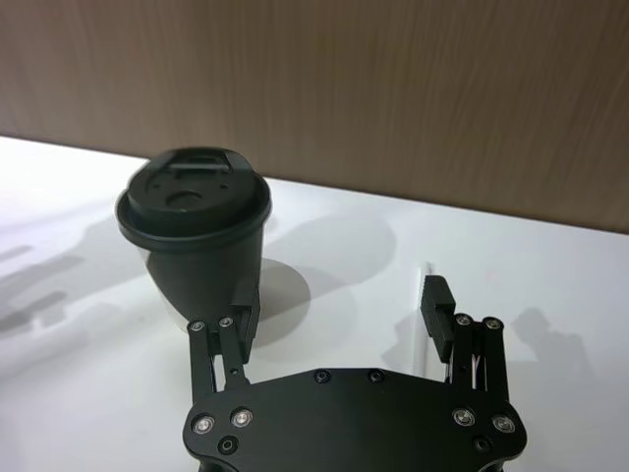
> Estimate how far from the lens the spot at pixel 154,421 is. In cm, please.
~22 centimeters
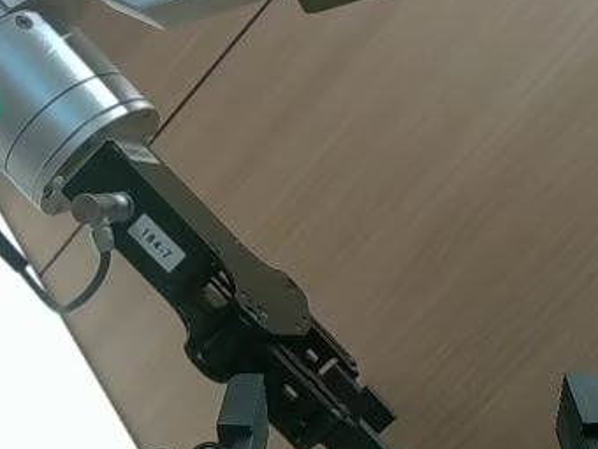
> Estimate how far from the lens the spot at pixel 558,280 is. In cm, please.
~47 centimeters
